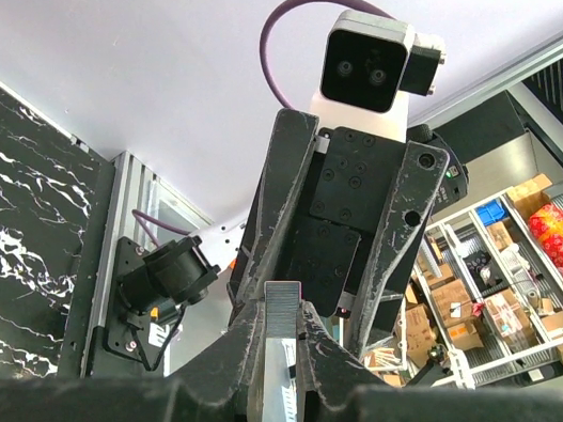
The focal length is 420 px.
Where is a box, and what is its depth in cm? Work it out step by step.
Location: (451, 298)
Edge pixels: (445, 285), (462, 321)
Span in pixels = sqrt((462 - 445)**2 + (321 - 285)**2) = 40 px
True span ~ 34.6 cm
Depth = focal length * true span / span in pixels = 420 * 34.6 / 40 = 363.3 cm
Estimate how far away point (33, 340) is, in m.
0.47
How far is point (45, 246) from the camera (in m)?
0.54
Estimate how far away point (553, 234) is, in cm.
350.4
